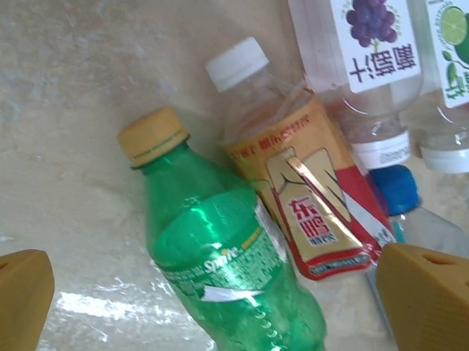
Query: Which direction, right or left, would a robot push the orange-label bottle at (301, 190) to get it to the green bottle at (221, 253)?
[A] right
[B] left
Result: B
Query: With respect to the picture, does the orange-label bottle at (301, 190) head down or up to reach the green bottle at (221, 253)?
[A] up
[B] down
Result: B
